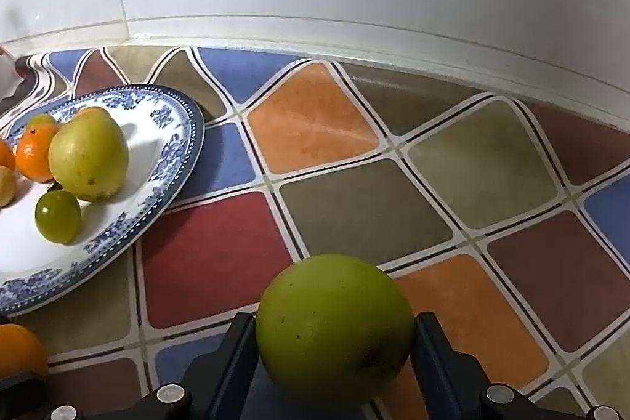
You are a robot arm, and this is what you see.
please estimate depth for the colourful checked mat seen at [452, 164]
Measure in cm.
Maybe 20.4cm.
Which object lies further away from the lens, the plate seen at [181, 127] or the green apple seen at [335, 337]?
The plate is the more distant one.
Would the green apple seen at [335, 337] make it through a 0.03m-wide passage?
No.
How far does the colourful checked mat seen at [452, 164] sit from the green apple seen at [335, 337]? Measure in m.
I'd say 0.141m.
